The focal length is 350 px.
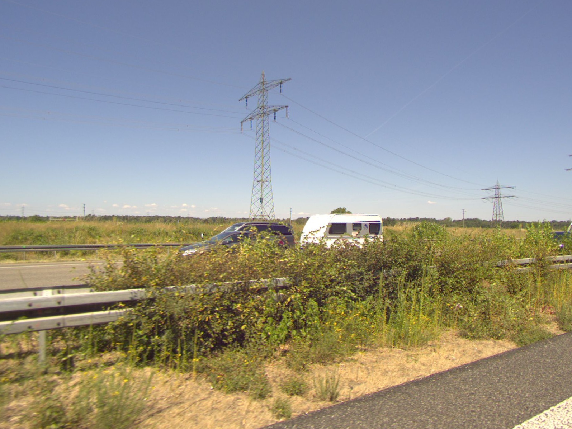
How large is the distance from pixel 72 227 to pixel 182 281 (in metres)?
21.9

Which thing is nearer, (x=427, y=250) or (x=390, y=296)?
(x=390, y=296)

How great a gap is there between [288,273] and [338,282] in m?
0.70

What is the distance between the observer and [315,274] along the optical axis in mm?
4436

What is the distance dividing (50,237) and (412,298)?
22667 millimetres

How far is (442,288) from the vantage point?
615 centimetres

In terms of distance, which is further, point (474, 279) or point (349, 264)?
point (474, 279)

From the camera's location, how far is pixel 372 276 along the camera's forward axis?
207 inches

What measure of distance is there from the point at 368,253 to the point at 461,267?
6.26 feet

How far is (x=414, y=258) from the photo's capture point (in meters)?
5.71

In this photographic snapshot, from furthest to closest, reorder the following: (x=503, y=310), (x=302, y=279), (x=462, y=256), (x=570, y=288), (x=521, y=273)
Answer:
(x=521, y=273) > (x=570, y=288) > (x=462, y=256) > (x=503, y=310) > (x=302, y=279)

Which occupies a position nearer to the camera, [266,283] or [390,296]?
[266,283]

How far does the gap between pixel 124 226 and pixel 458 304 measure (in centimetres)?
2325

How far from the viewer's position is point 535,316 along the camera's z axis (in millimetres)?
5453

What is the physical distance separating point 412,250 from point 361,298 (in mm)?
1522

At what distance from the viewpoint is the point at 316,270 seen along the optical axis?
184 inches

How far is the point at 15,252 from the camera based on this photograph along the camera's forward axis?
19019mm

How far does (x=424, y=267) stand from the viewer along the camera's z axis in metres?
4.92

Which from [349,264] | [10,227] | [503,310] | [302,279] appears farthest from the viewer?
[10,227]

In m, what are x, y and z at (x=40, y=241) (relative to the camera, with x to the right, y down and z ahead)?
(-14.42, 1.51, 20.24)

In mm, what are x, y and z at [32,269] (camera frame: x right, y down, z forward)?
(-9087, 1891, 12371)

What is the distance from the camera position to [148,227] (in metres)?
24.9

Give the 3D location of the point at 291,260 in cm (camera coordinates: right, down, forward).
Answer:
(8, 63, 503)
